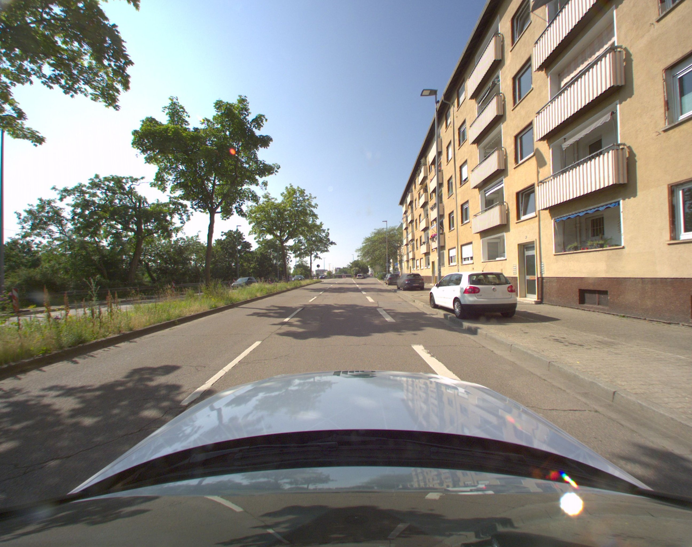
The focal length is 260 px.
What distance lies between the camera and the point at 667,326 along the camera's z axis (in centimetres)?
612

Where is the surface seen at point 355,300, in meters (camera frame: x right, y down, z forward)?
(0.27, 1.60, 14.63)

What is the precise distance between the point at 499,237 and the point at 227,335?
1593cm

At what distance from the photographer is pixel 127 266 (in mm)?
24770

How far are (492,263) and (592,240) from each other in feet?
20.5

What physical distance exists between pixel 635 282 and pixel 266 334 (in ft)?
33.0

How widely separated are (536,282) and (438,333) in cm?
724

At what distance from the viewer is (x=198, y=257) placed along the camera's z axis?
3538 centimetres

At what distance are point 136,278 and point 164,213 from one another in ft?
29.5

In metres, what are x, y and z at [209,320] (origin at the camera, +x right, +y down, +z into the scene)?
(-4.52, 1.53, 8.28)

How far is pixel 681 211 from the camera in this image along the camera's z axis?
700cm

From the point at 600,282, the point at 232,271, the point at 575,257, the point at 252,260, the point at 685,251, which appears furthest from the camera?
the point at 252,260

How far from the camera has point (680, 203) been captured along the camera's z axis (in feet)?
20.6

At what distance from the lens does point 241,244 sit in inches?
1964

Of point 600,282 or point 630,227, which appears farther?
point 600,282

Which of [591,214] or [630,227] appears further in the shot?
[591,214]

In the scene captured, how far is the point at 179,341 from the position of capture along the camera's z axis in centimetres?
585

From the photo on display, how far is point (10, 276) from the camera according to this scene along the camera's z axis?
19.2 m

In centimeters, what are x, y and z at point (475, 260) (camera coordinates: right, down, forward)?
(799, -72, 1654)

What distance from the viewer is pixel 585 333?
18.7ft

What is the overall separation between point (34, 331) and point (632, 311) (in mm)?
14135

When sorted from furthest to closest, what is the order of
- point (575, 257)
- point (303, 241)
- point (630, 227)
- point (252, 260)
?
point (252, 260) → point (303, 241) → point (575, 257) → point (630, 227)
